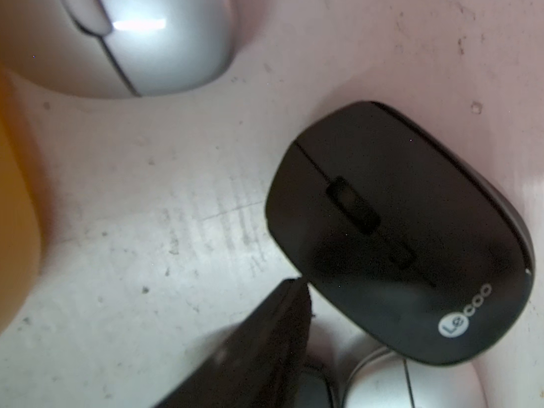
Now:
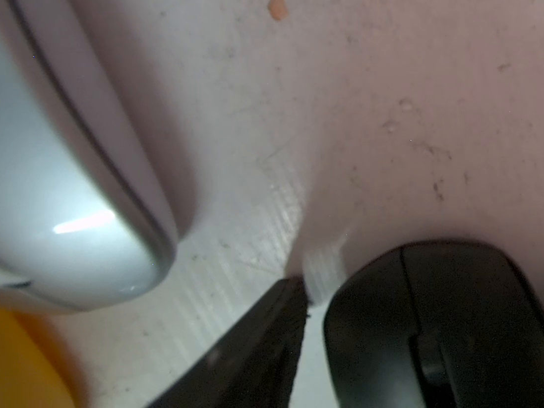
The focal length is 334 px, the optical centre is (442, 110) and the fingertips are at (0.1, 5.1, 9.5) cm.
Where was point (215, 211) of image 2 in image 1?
[270, 33]
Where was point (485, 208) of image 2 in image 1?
[491, 66]
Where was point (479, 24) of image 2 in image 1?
out of view
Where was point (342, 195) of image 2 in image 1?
[387, 37]
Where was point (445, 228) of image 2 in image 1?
[460, 79]
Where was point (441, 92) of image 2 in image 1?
out of view
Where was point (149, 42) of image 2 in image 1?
out of view
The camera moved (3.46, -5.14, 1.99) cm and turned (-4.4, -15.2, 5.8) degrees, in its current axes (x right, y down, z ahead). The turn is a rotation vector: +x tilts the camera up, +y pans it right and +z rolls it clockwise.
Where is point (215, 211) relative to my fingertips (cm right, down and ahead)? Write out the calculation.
Match in image 1: (270, 33)
Lens distortion: small
With the camera's turn undone = (270, 33) rotated by (4.4, 15.2, -5.8) degrees = (361, 26)
Shift in y = 26 − 211 = -185 px
Pixels from centre = 26 − 110 = -84 px
Depth = (focal length × move down − pixels from centre × move ahead) / shift = (334 × (-5.14) − (-84) × 1.99) / (-185) = (-1716.76 − (-167.16)) / (-185) = -1549.6 / (-185) = 8.4 cm
Right of the camera = (x − centre x) × depth / focal length = (215 − 442) × 8.4 / 334 = -5.7 cm
Down from the camera = (y − centre y) × depth / focal length = (211 − 110) × 8.4 / 334 = 2.5 cm
Offset = (right, down, depth) − fingertips = (-5.7, 2.5, 8.4) − (0.1, 5.1, 9.5) = (-5.8, -2.6, -1.1) cm
Between the fingers? no
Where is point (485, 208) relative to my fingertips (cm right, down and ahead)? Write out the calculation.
Match in image 1: (491, 66)
Lens distortion: small
With the camera's turn undone = (491, 66) rotated by (4.4, 15.2, -5.8) degrees = (582, 25)
Shift in y = 25 − 208 = -183 px
Pixels from centre = 25 − 110 = -85 px
Depth = (focal length × move down − pixels from centre × move ahead) / shift = (334 × (-5.14) − (-85) × 1.99) / (-183) = (-1716.76 − (-169.15)) / (-183) = -1547.61 / (-183) = 8.5 cm
Right of the camera ≈ 1.1 cm
Down from the camera ≈ 2.3 cm
Offset = (right, down, depth) − fingertips = (1.1, 2.3, 8.5) − (0.1, 5.1, 9.5) = (1.0, -2.8, -1.0) cm
Between the fingers? no
